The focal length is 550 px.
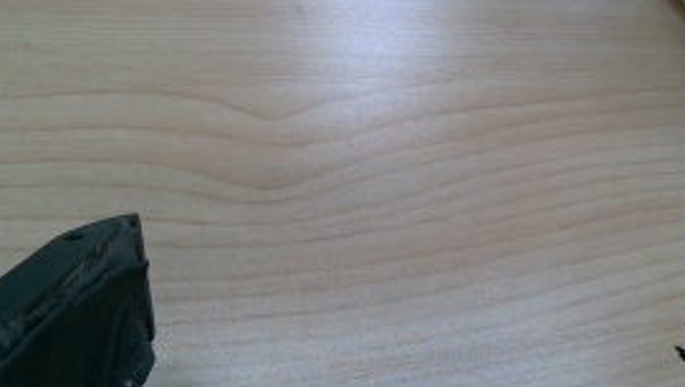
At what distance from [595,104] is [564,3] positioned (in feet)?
0.198

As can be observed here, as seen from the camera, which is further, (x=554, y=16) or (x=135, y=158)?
(x=554, y=16)

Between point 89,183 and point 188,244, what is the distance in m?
0.030

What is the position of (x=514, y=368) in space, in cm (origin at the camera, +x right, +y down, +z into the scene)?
(3.8, 3.8, 11.6)

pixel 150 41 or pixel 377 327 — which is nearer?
pixel 377 327

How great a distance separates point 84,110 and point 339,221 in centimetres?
7.5

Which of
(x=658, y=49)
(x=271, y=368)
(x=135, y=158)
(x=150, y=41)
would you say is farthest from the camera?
(x=658, y=49)

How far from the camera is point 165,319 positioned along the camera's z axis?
0.114 m

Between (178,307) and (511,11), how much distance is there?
165 mm

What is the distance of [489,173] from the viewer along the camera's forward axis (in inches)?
6.02

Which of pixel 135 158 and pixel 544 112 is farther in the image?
pixel 544 112

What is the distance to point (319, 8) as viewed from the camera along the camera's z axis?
0.634 ft

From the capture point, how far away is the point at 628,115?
17.8cm

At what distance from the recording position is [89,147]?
14.1cm

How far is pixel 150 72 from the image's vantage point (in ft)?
0.531

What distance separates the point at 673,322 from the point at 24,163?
0.163 metres

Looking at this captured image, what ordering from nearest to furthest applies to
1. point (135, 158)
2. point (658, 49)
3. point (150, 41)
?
point (135, 158) → point (150, 41) → point (658, 49)

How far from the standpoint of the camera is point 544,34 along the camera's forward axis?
0.202 metres

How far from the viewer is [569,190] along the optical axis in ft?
0.501

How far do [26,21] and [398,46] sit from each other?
0.114 meters

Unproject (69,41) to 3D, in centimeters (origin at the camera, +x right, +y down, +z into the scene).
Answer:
(-8.0, -4.5, 16.6)

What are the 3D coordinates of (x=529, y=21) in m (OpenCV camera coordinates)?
(0.071, -0.064, 0.206)

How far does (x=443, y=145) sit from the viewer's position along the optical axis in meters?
0.158
